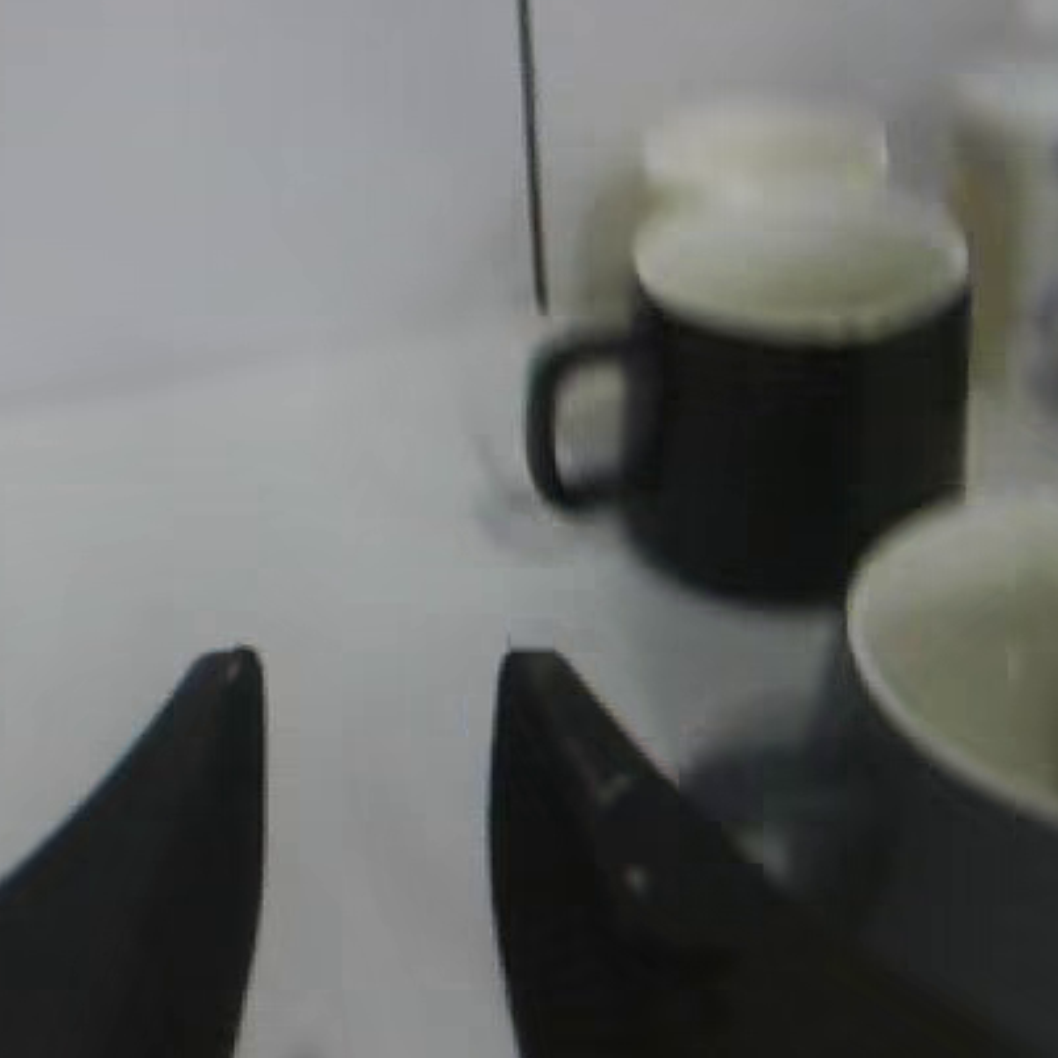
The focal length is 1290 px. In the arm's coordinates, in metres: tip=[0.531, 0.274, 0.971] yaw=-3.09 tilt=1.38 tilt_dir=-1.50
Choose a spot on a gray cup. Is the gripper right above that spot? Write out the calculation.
Gray cup: at (1030, 732)
Where the gripper would land: below the image
Offset right in the image ≈ 0.118 m
Offset up in the image ≈ 0.097 m
Image right, in the arm's axes = (cos(yaw), sin(yaw)) = (cos(-3.09), sin(-3.09)) = (-0.999, -0.052)
Image up, in the arm's axes = (-sin(yaw), cos(yaw)) = (0.052, -0.999)
Move = offset right × image right + offset up × image up = 0.118 × (-0.999, -0.052) + 0.097 × (0.052, -0.999) = (-0.113, -0.103) m
Goal = tip + move = (0.531, 0.274) + (-0.113, -0.103) = (0.418, 0.171) m
Length of the move = √((-0.113)² + (-0.103)²) = 0.153 m
Lined up (within 0.02 m)? 0.153 ≥ 0.02, so no
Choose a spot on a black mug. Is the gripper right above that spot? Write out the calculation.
Black mug: at (788, 390)
Where the gripper would land: below the image
Offset right in the image ≈ 0.092 m
Offset up in the image ≈ 0.176 m
Image right, in the arm's axes = (cos(yaw), sin(yaw)) = (cos(-3.09), sin(-3.09)) = (-0.999, -0.052)
Image up, in the arm's axes = (-sin(yaw), cos(yaw)) = (0.052, -0.999)
Move = offset right × image right + offset up × image up = 0.092 × (-0.999, -0.052) + 0.176 × (0.052, -0.999) = (-0.083, -0.181) m
Goal = tip + move = (0.531, 0.274) + (-0.083, -0.181) = (0.448, 0.093) m
Length of the move = √((-0.083)² + (-0.181)²) = 0.199 m
Lined up (within 0.02 m)? 0.199 ≥ 0.02, so no
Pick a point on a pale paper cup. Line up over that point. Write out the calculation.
Pale paper cup: at (767, 151)
Where the gripper would land: below the image
Offset right in the image ≈ 0.123 m
Offset up in the image ≈ 0.312 m
Image right, in the arm's axes = (cos(yaw), sin(yaw)) = (cos(-3.09), sin(-3.09)) = (-0.999, -0.052)
Image up, in the arm's axes = (-sin(yaw), cos(yaw)) = (0.052, -0.999)
Move = offset right × image right + offset up × image up = 0.123 × (-0.999, -0.052) + 0.312 × (0.052, -0.999) = (-0.107, -0.318) m
Goal = tip + move = (0.531, 0.274) + (-0.107, -0.318) = (0.424, -0.044) m
Length of the move = √((-0.107)² + (-0.318)²) = 0.336 m
Lined up to begin with (within 0.02 m)? 0.336 ≥ 0.02, so no
